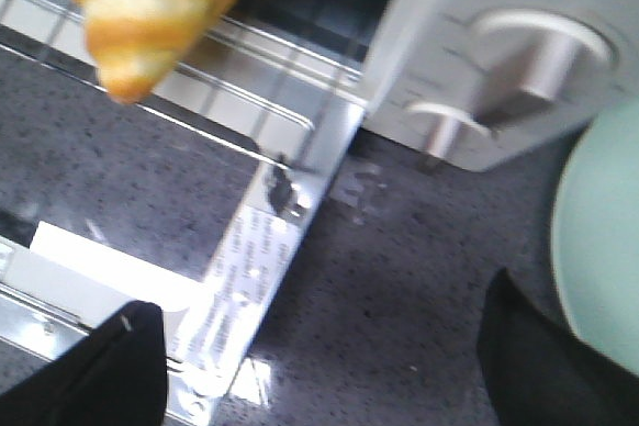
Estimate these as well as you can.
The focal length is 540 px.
Relative to the plate near (609,205), is steering to the right a move toward or away from it?
Answer:
toward
Starting at the middle of the photo, does the path to the plate near (609,205) head towards or away from the right border?
Answer:
towards
